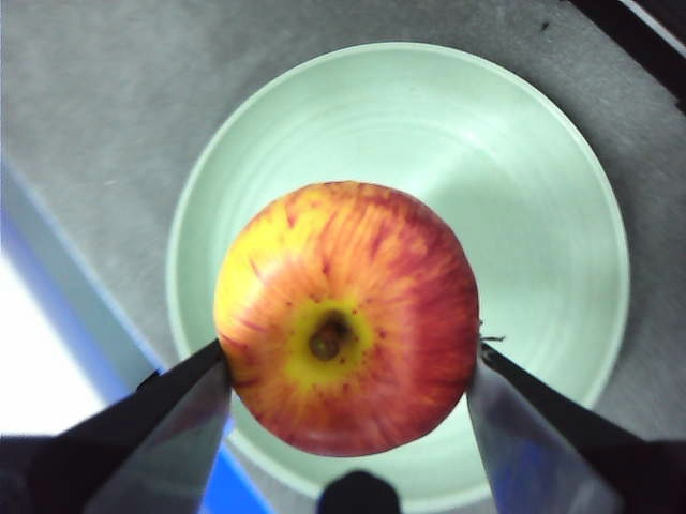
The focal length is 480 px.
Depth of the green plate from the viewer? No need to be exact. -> Approximately 22 centimeters
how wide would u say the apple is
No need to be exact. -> Approximately 6 centimeters
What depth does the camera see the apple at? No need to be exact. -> Approximately 11 centimeters
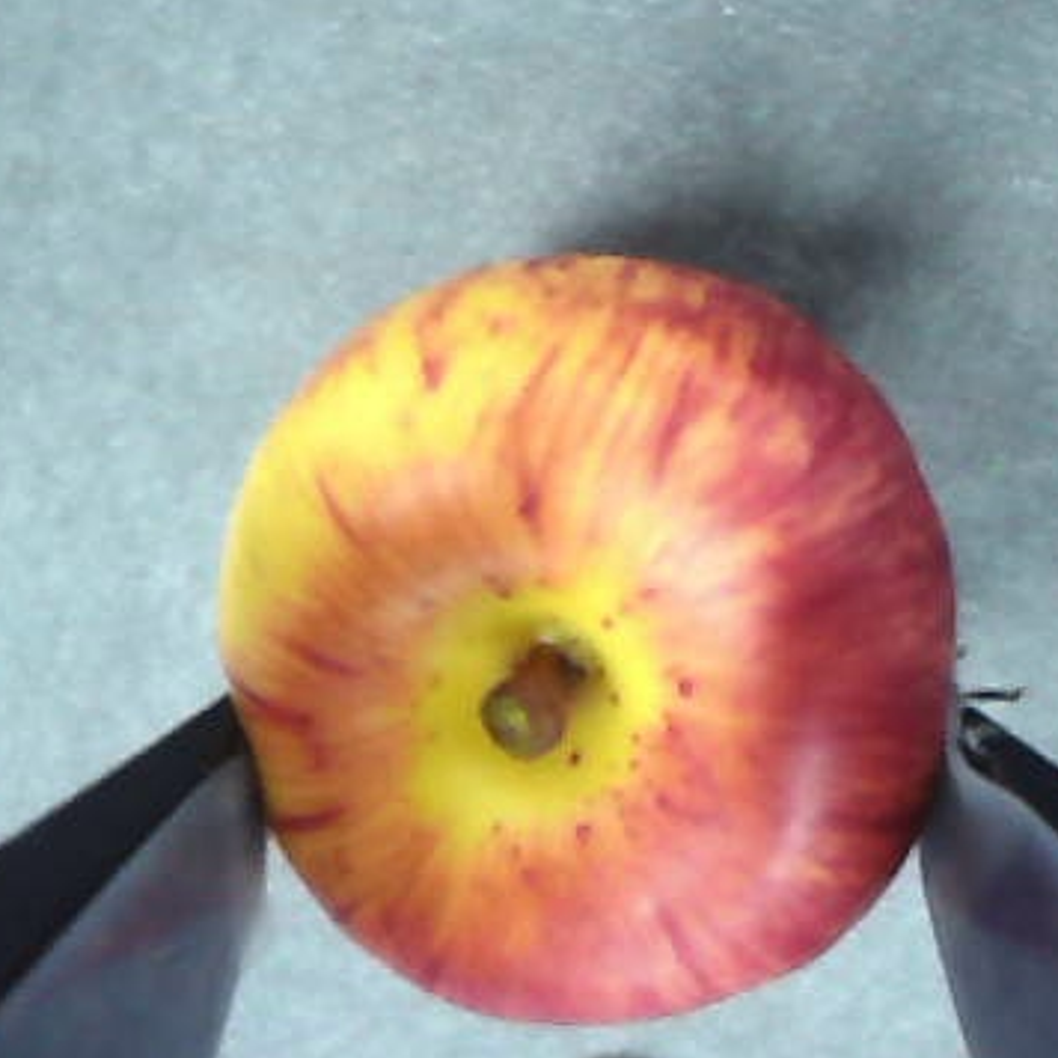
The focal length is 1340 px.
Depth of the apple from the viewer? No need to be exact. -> Approximately 10 centimeters
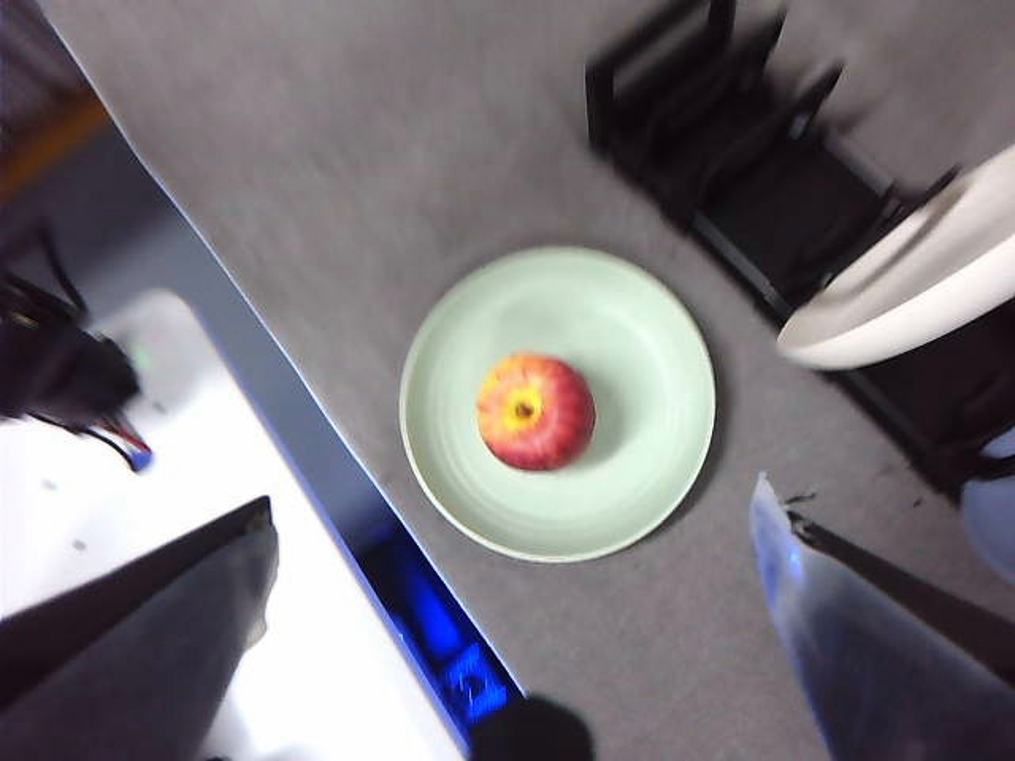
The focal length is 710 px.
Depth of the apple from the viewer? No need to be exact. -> Approximately 41 centimeters
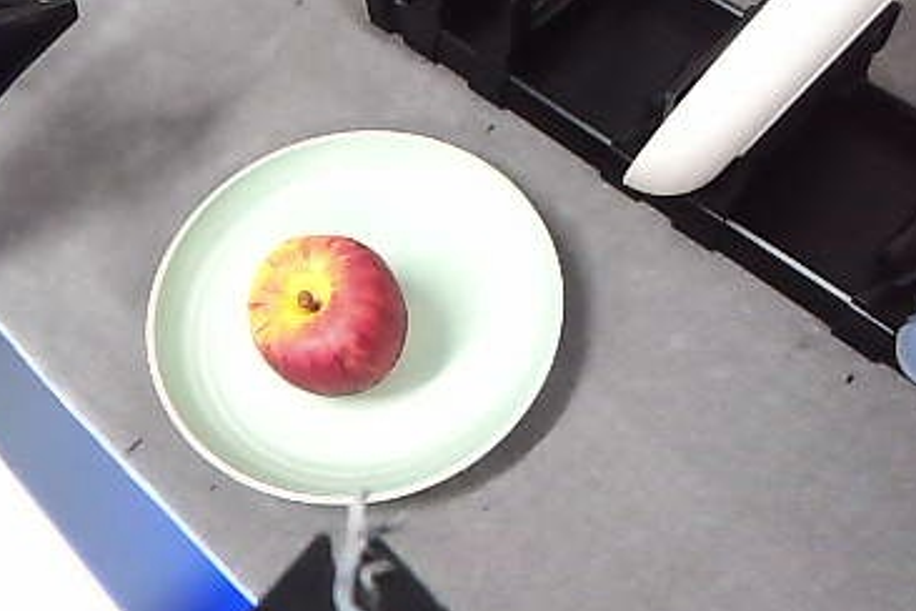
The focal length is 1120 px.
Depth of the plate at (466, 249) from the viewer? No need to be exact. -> Approximately 56 centimeters
